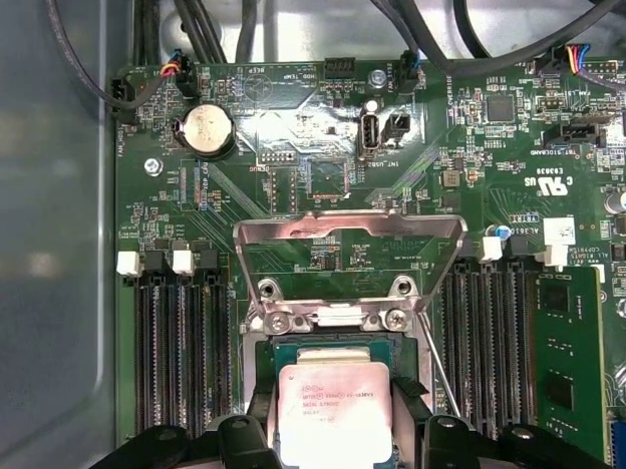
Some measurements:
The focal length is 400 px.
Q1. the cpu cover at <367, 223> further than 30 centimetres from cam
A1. Nope

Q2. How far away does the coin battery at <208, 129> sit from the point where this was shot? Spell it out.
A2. Sixteen centimetres

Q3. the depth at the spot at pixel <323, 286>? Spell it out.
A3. Sixteen centimetres

